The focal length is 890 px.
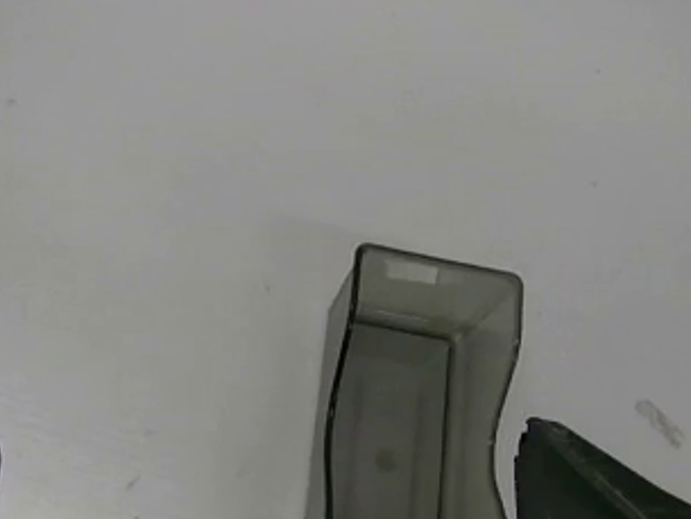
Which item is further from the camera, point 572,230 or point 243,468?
point 572,230

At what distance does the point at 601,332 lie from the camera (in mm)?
494

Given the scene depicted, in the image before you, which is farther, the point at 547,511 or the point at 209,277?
the point at 209,277

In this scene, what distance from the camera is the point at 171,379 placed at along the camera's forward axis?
42.0cm

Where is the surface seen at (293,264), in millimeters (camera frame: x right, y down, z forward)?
(-27, 3, 464)

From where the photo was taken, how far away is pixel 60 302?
1.383ft

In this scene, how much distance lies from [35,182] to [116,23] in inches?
4.39

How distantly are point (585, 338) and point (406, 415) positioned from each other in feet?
0.375

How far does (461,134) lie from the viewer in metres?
0.529

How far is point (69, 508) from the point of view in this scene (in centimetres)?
38.1

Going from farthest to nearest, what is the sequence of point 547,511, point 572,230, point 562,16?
point 562,16 > point 572,230 > point 547,511

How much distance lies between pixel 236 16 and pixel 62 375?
0.237 m

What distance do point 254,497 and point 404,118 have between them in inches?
9.28

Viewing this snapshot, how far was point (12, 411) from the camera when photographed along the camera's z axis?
393 millimetres

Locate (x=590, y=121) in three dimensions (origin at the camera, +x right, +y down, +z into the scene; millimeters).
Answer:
(146, -82, 558)

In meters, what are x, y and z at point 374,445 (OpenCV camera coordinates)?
(0.014, 0.091, 0.432)

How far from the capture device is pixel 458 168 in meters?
0.518

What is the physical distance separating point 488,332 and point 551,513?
0.316 metres

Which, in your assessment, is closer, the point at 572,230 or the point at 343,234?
the point at 343,234

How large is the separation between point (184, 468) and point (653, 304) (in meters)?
0.277

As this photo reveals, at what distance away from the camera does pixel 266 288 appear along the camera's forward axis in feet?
1.488

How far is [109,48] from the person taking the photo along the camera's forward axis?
49.3 centimetres

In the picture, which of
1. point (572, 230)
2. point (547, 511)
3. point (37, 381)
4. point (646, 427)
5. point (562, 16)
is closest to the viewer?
point (547, 511)
